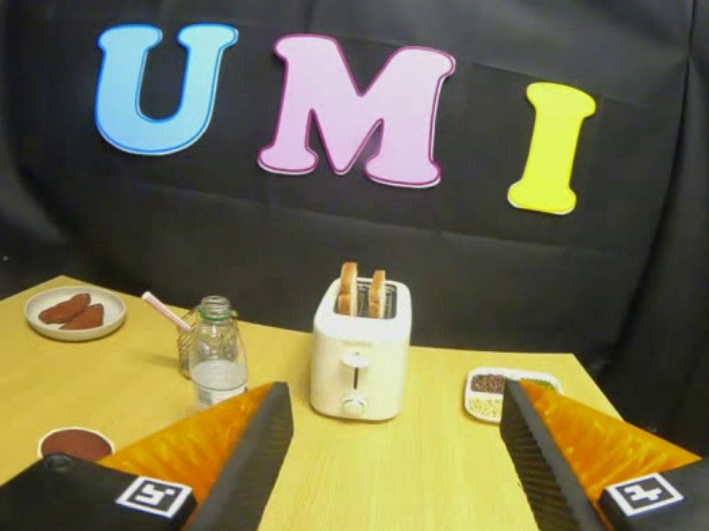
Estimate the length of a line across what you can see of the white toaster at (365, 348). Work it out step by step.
True size ≈ 11.4 cm
Endpoints: (313, 346), (406, 351)
Apparent size = sqrt((406 - 313)^2 + (351 - 346)^2) = 93 px
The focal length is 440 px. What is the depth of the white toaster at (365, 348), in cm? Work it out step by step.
Distance from the camera = focal length * true size / apparent size = 440 * 11.4 / 93 = 53.9 cm
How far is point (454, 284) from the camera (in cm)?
85.9
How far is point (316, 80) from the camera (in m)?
0.782
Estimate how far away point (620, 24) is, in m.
0.796
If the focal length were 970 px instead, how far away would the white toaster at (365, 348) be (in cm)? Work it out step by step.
Distance from the camera = focal length * true size / apparent size = 970 * 11.4 / 93 = 118.9 cm
